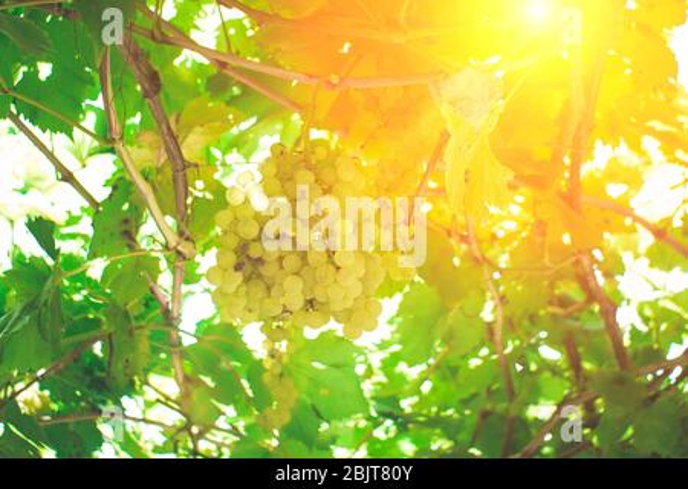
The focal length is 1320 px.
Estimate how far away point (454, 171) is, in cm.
93.1
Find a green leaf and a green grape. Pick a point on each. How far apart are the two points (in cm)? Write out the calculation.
Green leaf: at (327, 376), depth ~ 122.7 cm
Green grape: at (298, 271), depth ~ 97.9 cm
Gap in the image plane ~ 10.5 cm
Depth gap = 122.7 - 97.9 = 24.8 cm
Distance = sqrt(gap in the image plane**2 + depth gap**2) = sqrt(10.5**2 + 24.8**2) = 26.9 cm
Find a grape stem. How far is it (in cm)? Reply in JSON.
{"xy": [494, 329], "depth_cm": 135.4}
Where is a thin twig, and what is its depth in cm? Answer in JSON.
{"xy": [280, 71], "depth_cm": 102.3}
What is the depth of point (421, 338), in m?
1.383
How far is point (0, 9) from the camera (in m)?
0.995
